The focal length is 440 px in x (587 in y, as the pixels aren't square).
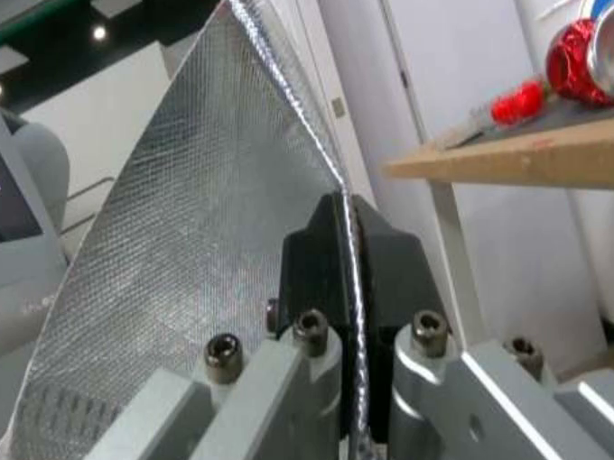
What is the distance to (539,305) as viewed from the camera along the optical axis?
57.06 inches

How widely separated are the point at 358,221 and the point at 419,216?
1.294 metres

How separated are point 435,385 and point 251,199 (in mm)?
87

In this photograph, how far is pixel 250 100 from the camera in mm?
146

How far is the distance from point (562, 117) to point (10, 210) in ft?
1.494

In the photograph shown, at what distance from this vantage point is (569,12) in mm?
626

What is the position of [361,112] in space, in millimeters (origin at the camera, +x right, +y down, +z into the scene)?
(178, -287, 1408)

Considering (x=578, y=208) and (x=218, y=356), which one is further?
(x=578, y=208)

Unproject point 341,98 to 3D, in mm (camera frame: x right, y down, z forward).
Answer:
(98, -278, 1222)

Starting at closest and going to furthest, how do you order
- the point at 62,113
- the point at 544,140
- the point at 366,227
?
the point at 366,227
the point at 544,140
the point at 62,113

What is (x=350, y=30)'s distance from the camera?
1.385m

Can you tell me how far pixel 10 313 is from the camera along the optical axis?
0.983ft

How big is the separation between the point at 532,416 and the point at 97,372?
141 mm

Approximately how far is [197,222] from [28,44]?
558.9 centimetres

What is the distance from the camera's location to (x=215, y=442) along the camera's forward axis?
0.068 meters

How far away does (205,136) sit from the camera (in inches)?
5.88

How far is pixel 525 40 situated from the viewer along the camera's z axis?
1374 millimetres

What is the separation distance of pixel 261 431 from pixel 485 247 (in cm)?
148.2

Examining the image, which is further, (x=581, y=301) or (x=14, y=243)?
(x=581, y=301)

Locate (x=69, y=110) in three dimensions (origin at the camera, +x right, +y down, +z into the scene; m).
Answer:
(-1.826, -0.688, 3.294)

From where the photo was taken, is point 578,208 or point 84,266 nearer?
point 84,266

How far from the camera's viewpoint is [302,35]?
122.9 centimetres

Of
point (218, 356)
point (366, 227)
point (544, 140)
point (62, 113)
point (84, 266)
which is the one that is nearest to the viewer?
point (218, 356)
